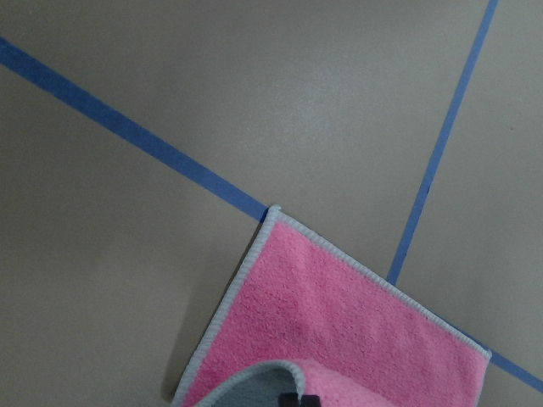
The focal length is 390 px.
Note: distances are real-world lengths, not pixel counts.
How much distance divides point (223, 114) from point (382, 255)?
0.482 ft

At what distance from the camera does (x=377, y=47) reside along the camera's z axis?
278 millimetres

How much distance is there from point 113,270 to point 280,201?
101mm

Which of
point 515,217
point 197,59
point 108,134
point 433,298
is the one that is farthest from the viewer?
point 515,217

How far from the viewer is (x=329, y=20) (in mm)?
258

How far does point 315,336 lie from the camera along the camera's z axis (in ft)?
0.81

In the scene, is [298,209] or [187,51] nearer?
[187,51]

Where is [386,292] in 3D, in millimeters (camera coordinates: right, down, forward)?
(80, 61, 274)

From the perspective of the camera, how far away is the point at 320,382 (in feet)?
0.61

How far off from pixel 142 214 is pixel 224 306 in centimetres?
6.8

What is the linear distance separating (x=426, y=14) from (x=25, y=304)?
0.32 m

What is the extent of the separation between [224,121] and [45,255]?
11.3 centimetres

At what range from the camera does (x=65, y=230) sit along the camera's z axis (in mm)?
185

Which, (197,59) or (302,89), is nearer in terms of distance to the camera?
(197,59)

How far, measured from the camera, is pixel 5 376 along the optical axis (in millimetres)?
173

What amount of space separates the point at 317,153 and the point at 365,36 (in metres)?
0.09

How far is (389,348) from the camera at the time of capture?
0.902 feet

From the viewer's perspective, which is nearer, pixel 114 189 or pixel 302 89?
pixel 114 189

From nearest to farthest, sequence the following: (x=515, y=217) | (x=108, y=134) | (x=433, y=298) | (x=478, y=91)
(x=108, y=134) → (x=433, y=298) → (x=478, y=91) → (x=515, y=217)

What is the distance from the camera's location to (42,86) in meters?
0.18

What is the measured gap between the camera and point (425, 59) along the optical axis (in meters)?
0.30

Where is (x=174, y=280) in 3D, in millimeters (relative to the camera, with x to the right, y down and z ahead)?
(-52, 40, 209)

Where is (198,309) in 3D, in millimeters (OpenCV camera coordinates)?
(-40, 57, 215)
